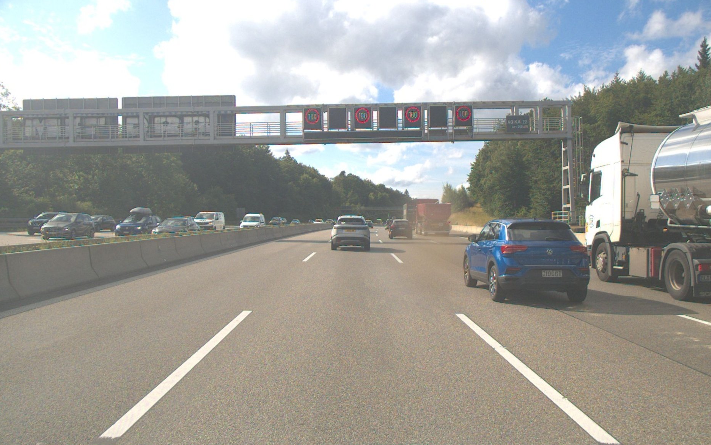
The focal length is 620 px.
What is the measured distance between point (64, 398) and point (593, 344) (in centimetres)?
592

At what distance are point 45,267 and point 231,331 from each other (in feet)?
19.9

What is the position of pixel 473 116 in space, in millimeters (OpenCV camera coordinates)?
(8890, -7555, 46120)

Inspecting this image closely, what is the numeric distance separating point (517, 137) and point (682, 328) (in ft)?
130

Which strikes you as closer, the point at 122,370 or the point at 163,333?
the point at 122,370

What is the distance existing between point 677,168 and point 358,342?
8.62m

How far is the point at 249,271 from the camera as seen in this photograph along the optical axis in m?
17.7

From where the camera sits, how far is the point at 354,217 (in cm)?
2873

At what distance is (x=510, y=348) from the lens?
7406 mm

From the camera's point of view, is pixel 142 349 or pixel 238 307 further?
pixel 238 307

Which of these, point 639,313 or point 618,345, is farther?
point 639,313

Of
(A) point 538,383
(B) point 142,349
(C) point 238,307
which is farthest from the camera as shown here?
(C) point 238,307

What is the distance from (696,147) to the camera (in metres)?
12.0

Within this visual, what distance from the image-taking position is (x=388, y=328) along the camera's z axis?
867 cm

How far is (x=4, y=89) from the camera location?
6665cm

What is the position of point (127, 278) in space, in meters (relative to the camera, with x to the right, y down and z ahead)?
(-5.66, 1.33, 15.38)

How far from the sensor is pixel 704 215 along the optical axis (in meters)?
12.4

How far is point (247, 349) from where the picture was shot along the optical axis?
7.27 m

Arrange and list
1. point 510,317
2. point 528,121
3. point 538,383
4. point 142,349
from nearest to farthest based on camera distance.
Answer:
point 538,383, point 142,349, point 510,317, point 528,121

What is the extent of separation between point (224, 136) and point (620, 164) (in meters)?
38.0

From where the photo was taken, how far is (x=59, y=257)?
12999 mm

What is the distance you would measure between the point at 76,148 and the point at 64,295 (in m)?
40.9

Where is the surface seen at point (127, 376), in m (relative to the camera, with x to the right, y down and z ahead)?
(-2.22, 1.42, 6.04)
